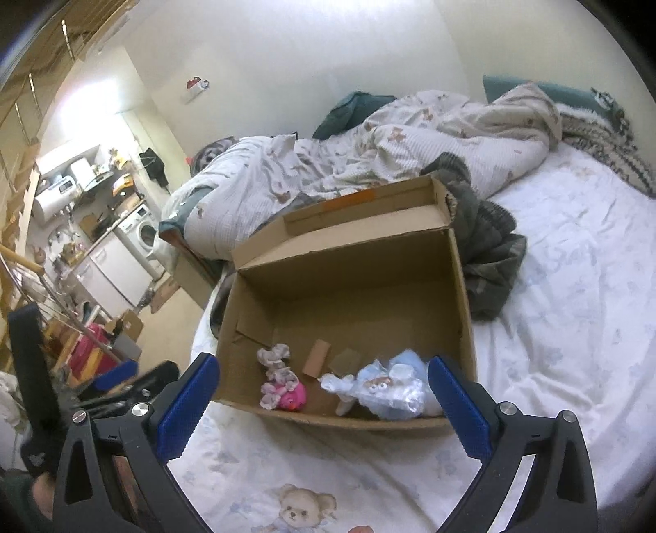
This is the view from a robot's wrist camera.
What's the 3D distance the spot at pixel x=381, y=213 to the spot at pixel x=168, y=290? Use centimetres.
~239.1 centimetres
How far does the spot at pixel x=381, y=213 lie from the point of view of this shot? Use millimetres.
Roughly 422 millimetres from the viewpoint.
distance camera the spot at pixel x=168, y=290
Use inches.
The camera is 84.3 inches from the spot at pixel x=168, y=290.
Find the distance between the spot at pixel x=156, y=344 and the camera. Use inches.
Roughly 60.8 inches from the viewpoint.
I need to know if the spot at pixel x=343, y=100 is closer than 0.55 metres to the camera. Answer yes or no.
no
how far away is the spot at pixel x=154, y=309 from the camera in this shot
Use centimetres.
198.5 centimetres or so.
